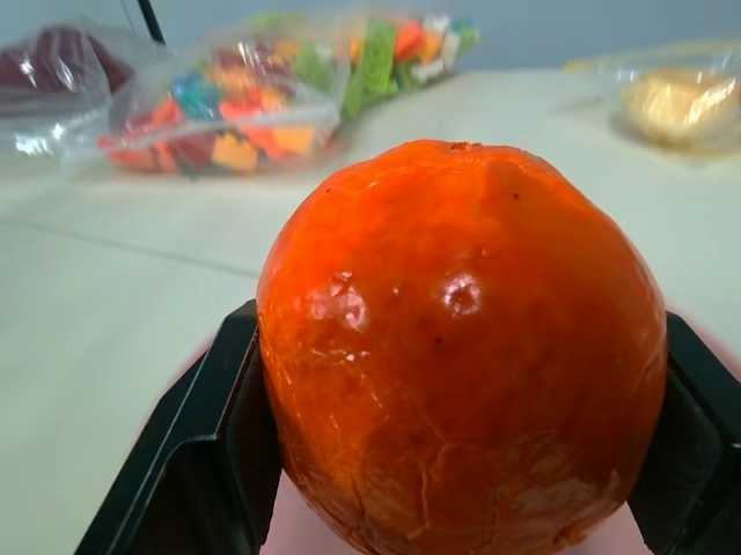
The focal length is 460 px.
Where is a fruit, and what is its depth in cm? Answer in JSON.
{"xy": [463, 347], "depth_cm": 5.4}
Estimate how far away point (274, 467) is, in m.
0.071
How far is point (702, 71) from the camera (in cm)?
29.6
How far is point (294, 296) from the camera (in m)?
0.062
